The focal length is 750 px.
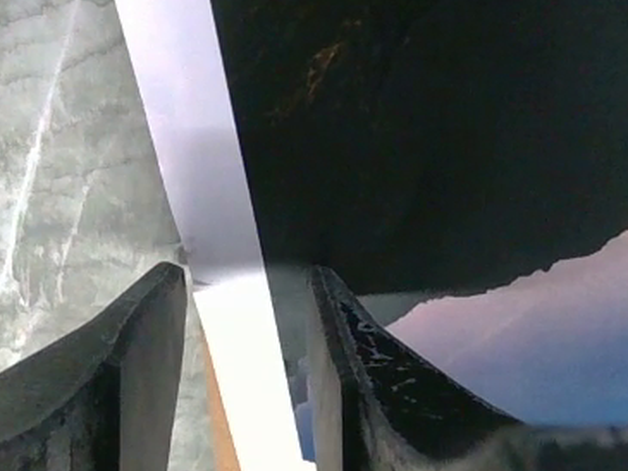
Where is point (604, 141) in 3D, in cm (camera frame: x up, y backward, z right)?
(1.7, -13.3, 5.1)

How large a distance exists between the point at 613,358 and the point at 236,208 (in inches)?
3.38

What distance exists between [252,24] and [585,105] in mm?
59

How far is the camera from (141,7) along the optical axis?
12.5 cm

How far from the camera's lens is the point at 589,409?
0.562 feet

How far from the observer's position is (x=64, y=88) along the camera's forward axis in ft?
0.443

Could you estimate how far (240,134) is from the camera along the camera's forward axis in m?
0.138

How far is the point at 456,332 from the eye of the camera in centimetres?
16.1

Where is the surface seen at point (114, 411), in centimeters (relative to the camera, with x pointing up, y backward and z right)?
(-2.0, -8.5, -2.3)

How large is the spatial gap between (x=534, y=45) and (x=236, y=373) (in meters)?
0.097

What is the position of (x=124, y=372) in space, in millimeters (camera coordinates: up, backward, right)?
(-17, -91, -23)

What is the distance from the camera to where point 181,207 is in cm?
14.8

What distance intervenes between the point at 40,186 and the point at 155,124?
3.0cm

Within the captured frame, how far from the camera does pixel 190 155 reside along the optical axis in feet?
0.463

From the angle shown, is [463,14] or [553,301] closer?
[463,14]

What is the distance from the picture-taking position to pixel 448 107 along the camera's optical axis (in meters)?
0.132

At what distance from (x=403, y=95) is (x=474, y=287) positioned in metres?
0.045

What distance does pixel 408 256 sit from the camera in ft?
0.493

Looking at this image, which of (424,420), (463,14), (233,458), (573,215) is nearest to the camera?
(424,420)

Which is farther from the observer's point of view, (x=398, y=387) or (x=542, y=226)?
(x=542, y=226)

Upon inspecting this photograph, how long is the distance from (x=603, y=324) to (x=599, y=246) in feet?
0.066

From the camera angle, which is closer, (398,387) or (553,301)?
(398,387)

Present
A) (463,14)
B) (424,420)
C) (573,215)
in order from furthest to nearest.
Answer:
(573,215) > (463,14) > (424,420)
